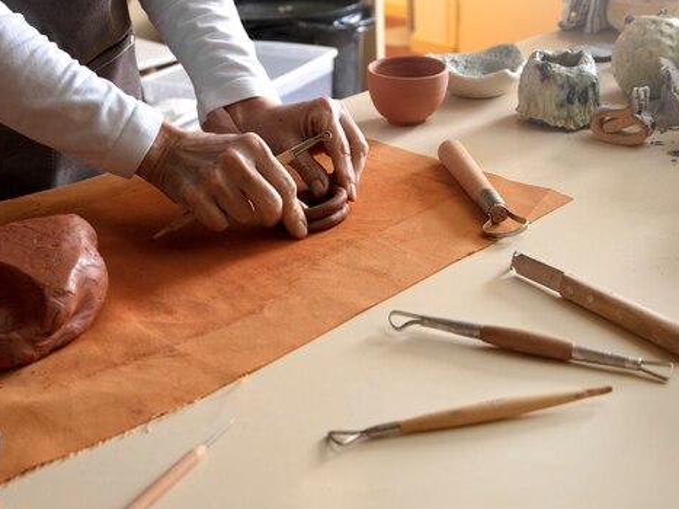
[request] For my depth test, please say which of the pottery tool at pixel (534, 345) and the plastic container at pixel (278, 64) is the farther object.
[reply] The plastic container
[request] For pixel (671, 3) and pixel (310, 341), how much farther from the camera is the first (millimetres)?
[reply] 527 millimetres
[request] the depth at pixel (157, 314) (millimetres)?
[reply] 1041 millimetres
